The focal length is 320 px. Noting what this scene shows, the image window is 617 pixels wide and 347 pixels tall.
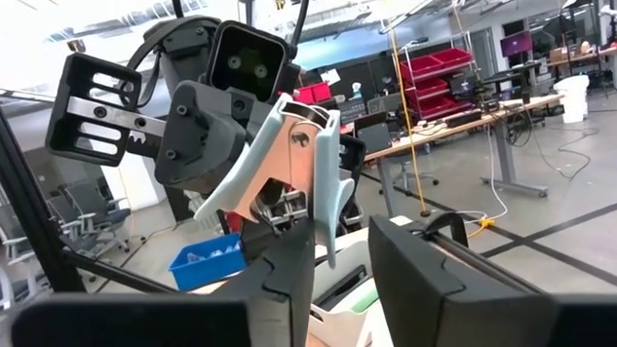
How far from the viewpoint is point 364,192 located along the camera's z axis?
12.581 ft

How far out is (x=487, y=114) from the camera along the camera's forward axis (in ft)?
8.318

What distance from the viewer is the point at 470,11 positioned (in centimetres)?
511.8

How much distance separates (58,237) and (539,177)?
354.2 centimetres

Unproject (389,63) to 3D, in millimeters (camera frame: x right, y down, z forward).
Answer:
(1301, -1761, 5058)

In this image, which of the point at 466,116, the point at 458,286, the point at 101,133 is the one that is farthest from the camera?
the point at 466,116

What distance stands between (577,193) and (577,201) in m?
0.155

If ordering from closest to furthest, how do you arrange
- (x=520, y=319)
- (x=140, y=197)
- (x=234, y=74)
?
(x=520, y=319) < (x=234, y=74) < (x=140, y=197)

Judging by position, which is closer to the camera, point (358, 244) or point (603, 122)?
point (358, 244)

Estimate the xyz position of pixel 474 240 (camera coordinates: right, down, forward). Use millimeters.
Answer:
(1194, 481, 2252)

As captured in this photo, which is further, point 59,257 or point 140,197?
point 140,197

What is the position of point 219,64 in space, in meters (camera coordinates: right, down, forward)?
(-0.060, -0.073, 0.213)

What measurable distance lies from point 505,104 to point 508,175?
2.268ft

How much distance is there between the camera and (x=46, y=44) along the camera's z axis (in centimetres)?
406.3

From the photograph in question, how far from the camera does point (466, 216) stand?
8.656ft

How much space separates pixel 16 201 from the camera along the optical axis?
0.539m

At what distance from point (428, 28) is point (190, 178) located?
5.984 m

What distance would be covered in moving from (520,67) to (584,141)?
1718mm

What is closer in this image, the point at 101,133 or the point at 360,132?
the point at 101,133

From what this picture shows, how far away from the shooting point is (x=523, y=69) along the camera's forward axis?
4.705 meters

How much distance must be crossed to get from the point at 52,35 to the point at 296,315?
17.491ft

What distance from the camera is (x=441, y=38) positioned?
523.2cm

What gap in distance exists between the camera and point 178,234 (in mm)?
4245
